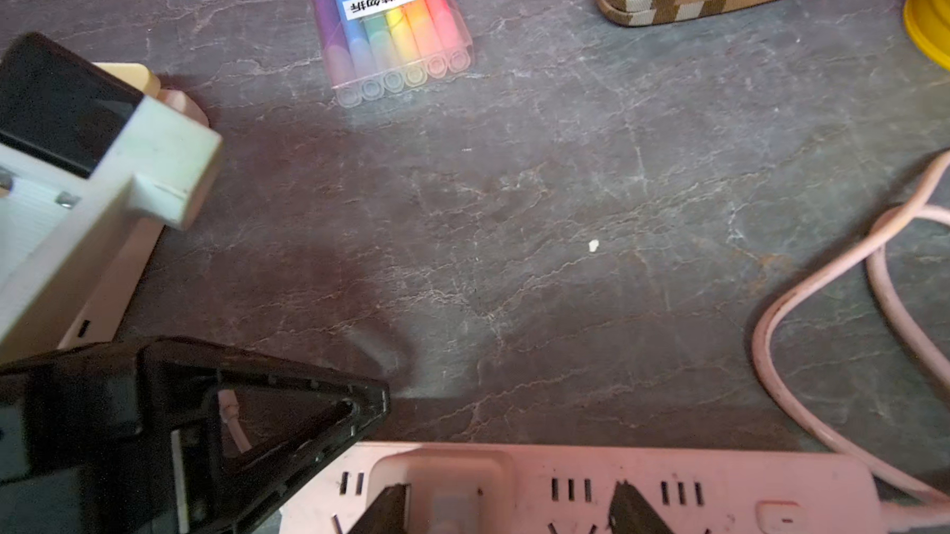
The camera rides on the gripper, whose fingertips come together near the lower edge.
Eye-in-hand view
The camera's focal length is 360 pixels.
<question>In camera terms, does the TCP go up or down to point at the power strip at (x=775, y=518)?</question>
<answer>down</answer>
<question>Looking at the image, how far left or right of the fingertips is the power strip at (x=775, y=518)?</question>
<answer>right 0.102 m</answer>
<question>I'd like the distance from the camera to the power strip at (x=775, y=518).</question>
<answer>0.134 m</answer>
